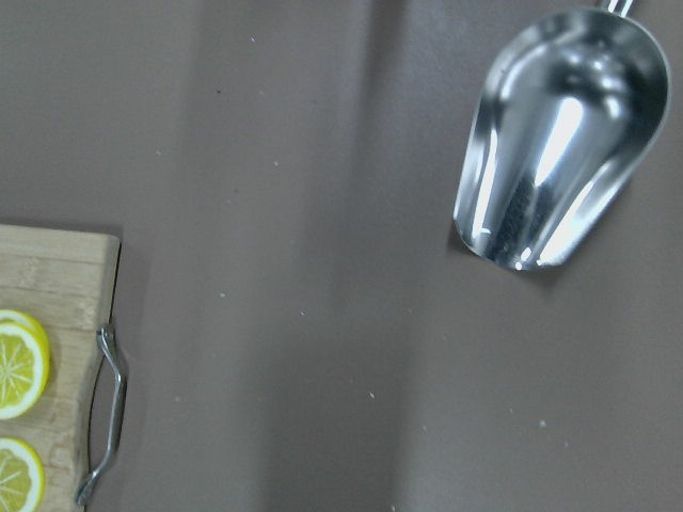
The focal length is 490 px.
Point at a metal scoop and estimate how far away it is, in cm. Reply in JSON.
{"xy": [570, 116], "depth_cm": 28.3}
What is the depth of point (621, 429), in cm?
29.1
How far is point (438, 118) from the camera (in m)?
0.322
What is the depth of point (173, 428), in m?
0.329
